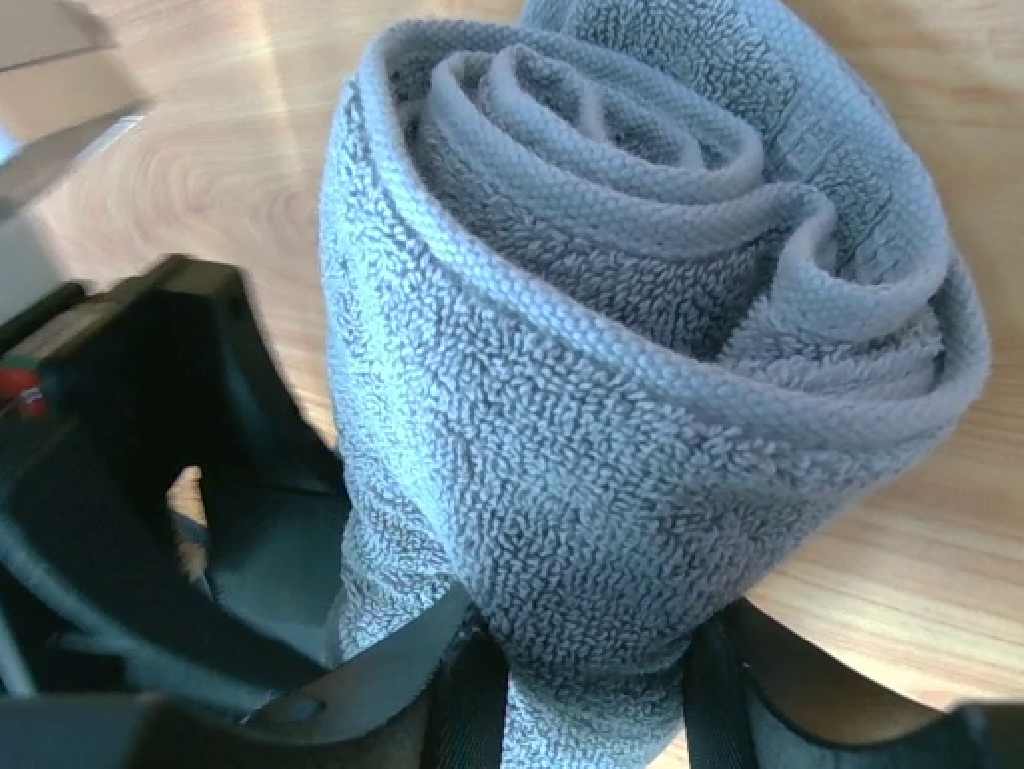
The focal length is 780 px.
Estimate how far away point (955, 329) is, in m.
0.10
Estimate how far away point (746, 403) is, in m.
0.08
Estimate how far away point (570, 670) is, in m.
0.11
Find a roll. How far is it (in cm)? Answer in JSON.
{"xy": [632, 289], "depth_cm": 9.9}
